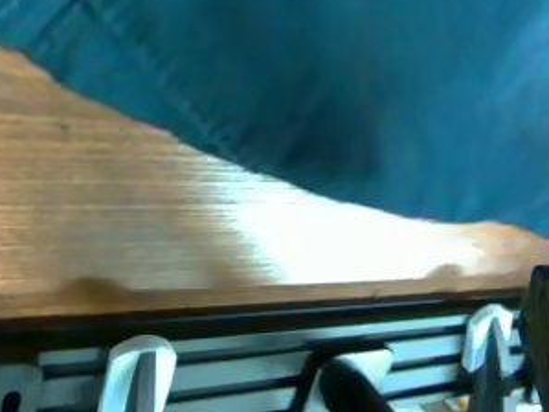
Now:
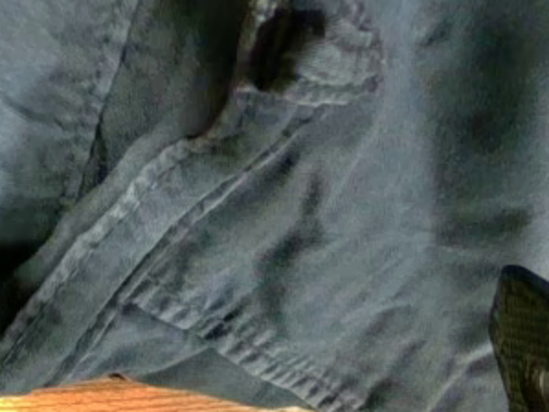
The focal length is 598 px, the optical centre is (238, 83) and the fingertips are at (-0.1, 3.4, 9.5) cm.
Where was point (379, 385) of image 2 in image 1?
[247, 129]
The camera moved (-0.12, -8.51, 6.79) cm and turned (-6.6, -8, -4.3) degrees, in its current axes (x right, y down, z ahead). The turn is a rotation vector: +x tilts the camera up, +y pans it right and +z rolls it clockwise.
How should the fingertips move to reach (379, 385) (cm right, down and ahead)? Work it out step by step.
Match in image 1: (247, 129)
Lens distortion: small
Without the rotation = (247, 129) rotated by (6.6, 8, 4.3) degrees = (330, 64)
Parallax in y = 64 - 385 = -321 px
Pixels from centre = 64 - 83 = -19 px
Depth = (focal length * move down - pixels from centre * move ahead) / parallax = (598 * (-8.51) - (-19) * 6.79) / (-321) = (-5088.98 - (-129.01)) / (-321) = -4959.97 / (-321) = 15.5 cm
Right of the camera = (x - centre x) * depth / focal length = (379 - 238) * 15.5 / 598 = 3.7 cm
Down from the camera = (y - centre y) * depth / focal length = (385 - 83) * 15.5 / 598 = 7.8 cm
Offset = (right, down, depth) - fingertips = (3.7, 7.8, 15.5) - (-0.1, 3.4, 9.5) = (3.8, 4.4, 6.0) cm
Between the fingers? no
